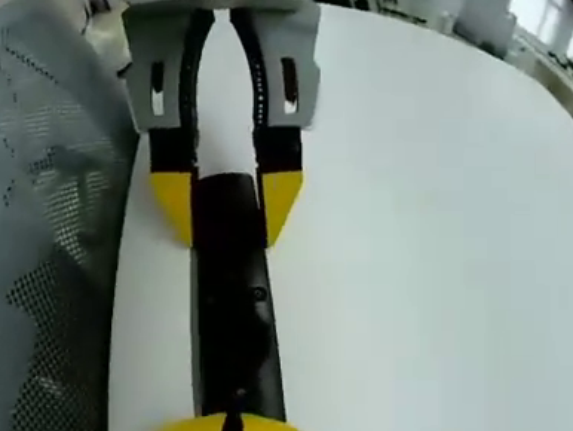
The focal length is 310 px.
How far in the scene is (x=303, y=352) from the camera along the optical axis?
160 millimetres

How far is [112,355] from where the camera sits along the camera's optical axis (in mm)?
141

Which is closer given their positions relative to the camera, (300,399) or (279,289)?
(300,399)

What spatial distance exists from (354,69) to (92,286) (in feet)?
1.243

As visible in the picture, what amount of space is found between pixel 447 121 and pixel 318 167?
21.2cm

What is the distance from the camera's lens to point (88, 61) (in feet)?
0.710

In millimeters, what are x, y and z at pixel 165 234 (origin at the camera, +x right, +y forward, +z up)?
(-78, 192, -11)

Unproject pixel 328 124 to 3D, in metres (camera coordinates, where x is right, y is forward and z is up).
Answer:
(0.042, 0.285, 0.086)

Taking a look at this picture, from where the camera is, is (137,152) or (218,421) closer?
(218,421)

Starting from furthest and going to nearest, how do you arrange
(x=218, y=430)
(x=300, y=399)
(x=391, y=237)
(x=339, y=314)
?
(x=391, y=237) → (x=339, y=314) → (x=300, y=399) → (x=218, y=430)

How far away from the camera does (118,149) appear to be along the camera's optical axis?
23.2 centimetres

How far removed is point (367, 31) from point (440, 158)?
0.348 meters

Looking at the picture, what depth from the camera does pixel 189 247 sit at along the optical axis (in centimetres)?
18.9

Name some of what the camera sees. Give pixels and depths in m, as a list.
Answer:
- remote (229,320): 0.162 m

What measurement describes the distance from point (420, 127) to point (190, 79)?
255mm

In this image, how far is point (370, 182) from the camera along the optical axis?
0.809ft

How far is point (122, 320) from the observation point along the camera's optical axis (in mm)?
154

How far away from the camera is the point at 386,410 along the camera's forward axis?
14.6 centimetres
